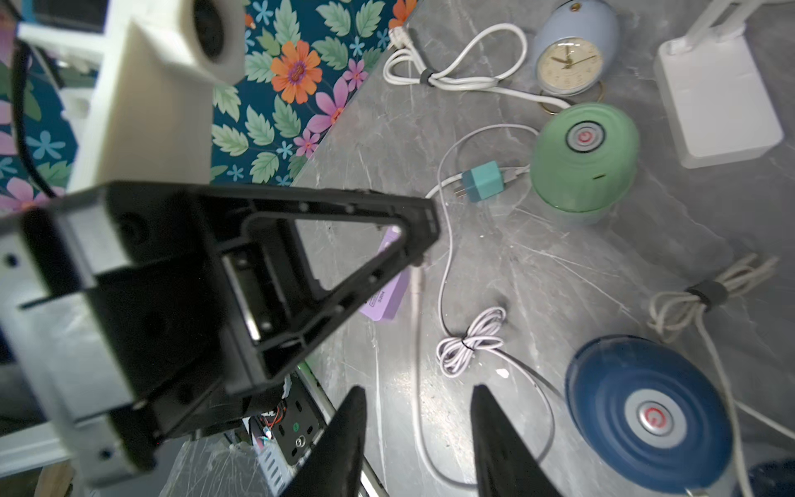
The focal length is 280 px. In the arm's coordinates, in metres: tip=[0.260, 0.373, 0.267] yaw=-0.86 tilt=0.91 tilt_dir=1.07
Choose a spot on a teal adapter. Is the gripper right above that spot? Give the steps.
Teal adapter: pixel (482, 180)
Spot straight below the gripper: (505, 372)
Offset right in the picture ≈ 0.001 m
Offset up in the picture ≈ 0.204 m
Picture right, in the arm's axes = (cos(yaw), sin(yaw)) = (cos(-0.86), sin(-0.86)) = (0.652, -0.758)
Picture up, in the arm's axes = (-sin(yaw), cos(yaw)) = (0.758, 0.652)
Move = offset right × picture right + offset up × picture up = 0.001 × (0.652, -0.758) + 0.204 × (0.758, 0.652) = (0.155, 0.132) m
Target = tip + move = (0.260, 0.373) + (0.155, 0.132) = (0.415, 0.505) m
Length of the move = √(0.155² + 0.132²) = 0.204 m
Lined up (within 0.02 m)? 0.204 ≥ 0.02, so no
